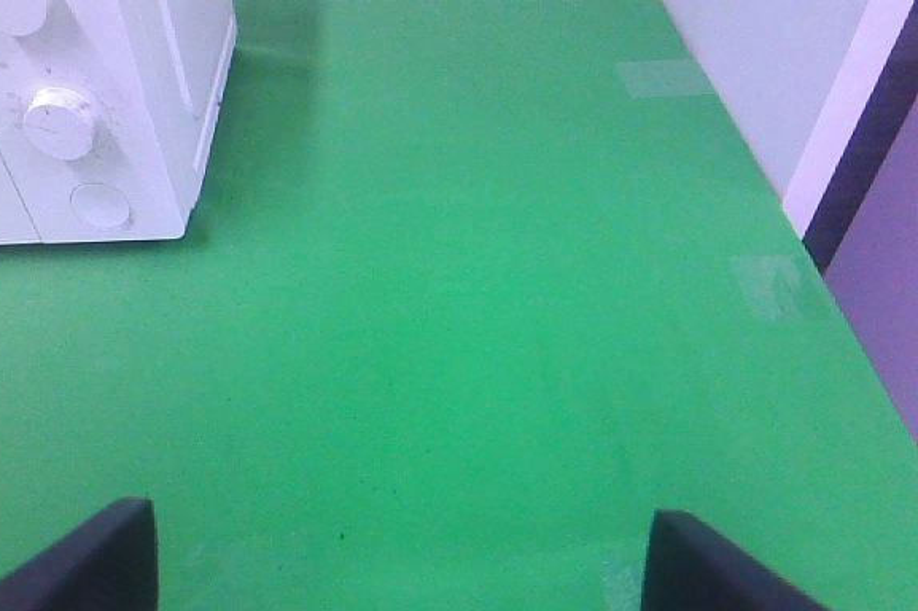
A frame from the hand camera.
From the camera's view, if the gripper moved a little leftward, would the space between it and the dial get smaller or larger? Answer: smaller
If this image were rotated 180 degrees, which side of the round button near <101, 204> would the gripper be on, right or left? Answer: left
